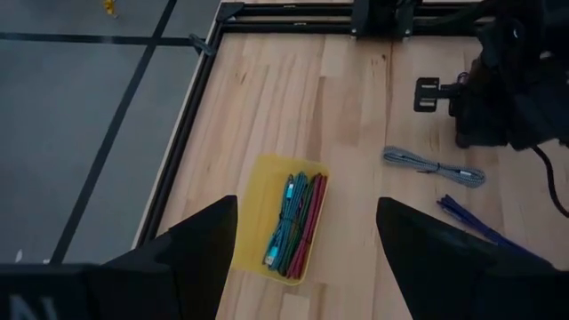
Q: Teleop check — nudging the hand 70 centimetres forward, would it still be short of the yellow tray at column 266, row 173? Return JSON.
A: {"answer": false}
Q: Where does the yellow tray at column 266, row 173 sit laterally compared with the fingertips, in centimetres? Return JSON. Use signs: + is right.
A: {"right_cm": -4.9}
